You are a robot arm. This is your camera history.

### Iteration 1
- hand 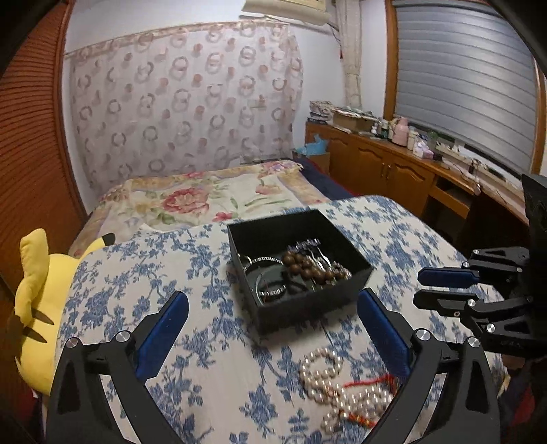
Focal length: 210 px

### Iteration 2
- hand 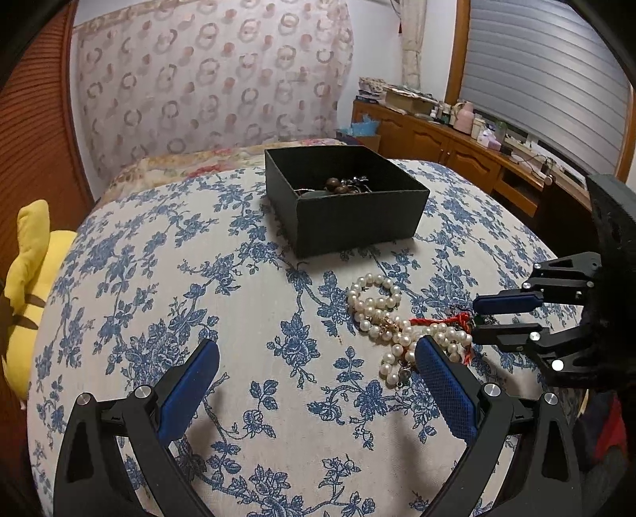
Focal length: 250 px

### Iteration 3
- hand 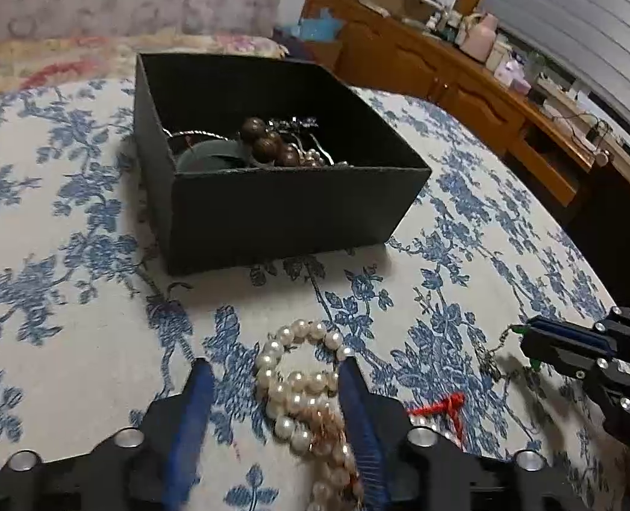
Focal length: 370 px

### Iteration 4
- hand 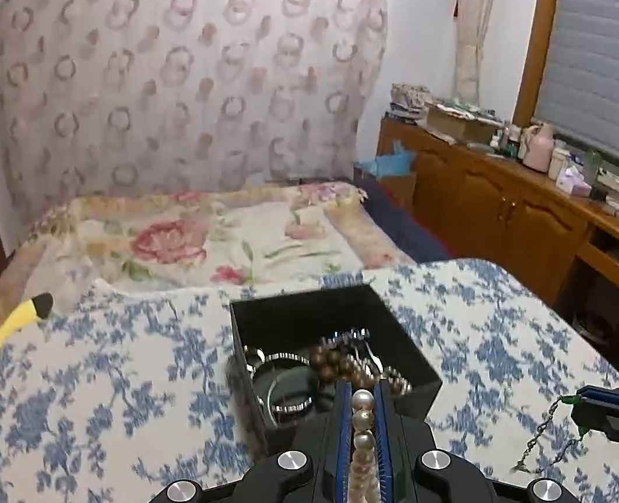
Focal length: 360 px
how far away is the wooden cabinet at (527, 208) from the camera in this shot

51.1 in

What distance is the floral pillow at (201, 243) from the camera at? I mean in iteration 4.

42.2 in

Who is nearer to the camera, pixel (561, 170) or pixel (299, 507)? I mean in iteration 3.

pixel (299, 507)

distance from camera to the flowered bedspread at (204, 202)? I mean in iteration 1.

39.5 in

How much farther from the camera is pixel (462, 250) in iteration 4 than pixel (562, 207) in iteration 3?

23.3 in

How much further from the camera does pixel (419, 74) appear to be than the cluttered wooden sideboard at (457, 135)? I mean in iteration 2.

12.3 in

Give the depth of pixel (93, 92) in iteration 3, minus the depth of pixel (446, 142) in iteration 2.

-39.1 in

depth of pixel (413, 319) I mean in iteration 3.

7.4 in

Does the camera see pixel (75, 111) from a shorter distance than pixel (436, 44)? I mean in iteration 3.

yes

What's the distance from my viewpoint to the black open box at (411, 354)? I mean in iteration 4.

10.3 in

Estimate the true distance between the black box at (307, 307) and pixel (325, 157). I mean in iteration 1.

73.3 in

